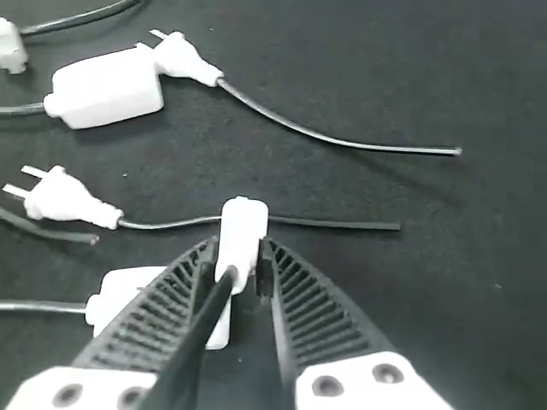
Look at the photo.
### How far is the small white two-prong plug seen at (x=61, y=197) from where the picture was taken? Give it in inches. Just the number.
6.5

### How far is the spot at (x=476, y=233) from where the picture was taken? Give it in inches. Just the number.
6.5

### How far is the spot at (x=47, y=252) from where the picture was taken? Give it in inches. Just the number.
6.6

### How far is the spot at (x=378, y=292) from where the picture was taken? Give it in inches. Just the number.
6.2

### How far is the spot at (x=34, y=55) from where the picture was taken? Give it in inches. Just the number.
8.5

